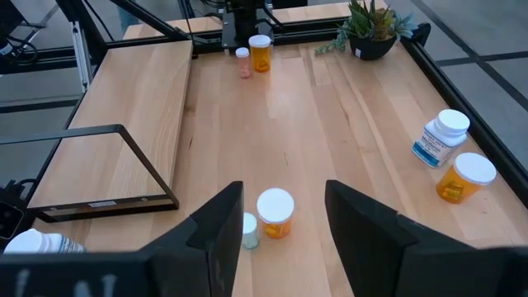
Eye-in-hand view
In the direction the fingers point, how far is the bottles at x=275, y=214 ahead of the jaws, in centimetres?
17.3 cm more.
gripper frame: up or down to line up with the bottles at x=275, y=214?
It's down in the gripper's frame.
